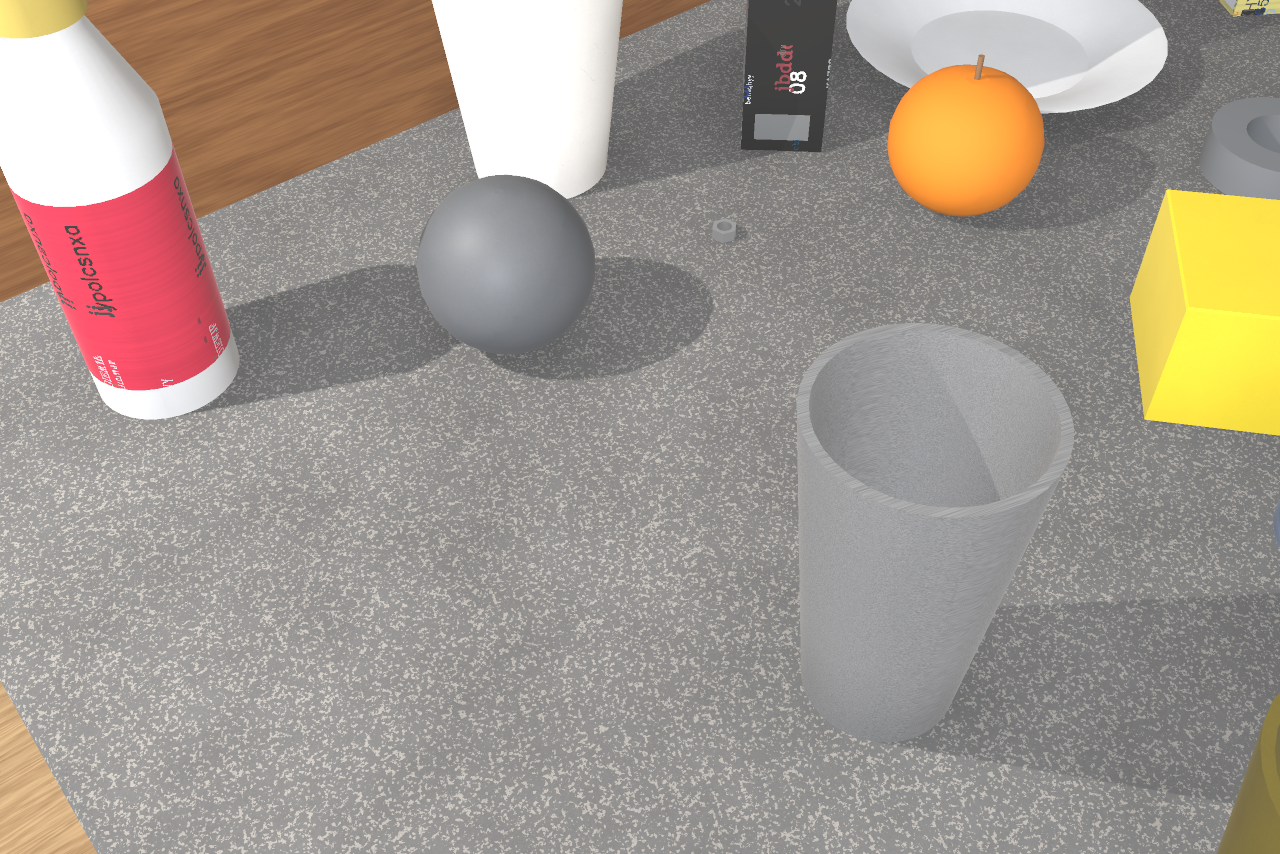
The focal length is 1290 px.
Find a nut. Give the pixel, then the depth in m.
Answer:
(724, 230), 0.551 m

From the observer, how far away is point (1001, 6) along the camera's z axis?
67.4 centimetres

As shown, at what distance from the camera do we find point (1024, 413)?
12.99 inches

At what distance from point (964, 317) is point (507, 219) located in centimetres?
18.7

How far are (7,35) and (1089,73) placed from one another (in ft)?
1.571

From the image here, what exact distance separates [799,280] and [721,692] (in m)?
0.200

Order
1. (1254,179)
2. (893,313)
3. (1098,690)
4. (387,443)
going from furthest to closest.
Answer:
(1254,179) > (893,313) > (387,443) > (1098,690)

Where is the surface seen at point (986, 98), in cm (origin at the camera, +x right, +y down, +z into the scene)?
(13.9, -13.2, 51.6)

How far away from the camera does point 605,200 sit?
1.863ft

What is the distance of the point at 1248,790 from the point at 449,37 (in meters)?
0.393

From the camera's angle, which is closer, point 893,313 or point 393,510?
point 393,510

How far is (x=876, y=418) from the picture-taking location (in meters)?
0.353

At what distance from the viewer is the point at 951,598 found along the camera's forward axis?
1.043 feet

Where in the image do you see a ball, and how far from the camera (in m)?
(506,264), 0.451 m

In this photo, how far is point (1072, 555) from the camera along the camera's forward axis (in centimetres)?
42.7

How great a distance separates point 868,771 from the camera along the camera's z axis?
0.373m

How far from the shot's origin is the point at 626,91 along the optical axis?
0.630 metres

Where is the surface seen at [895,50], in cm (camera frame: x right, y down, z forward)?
(12.6, -18.6, 63.7)

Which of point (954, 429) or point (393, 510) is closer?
point (954, 429)
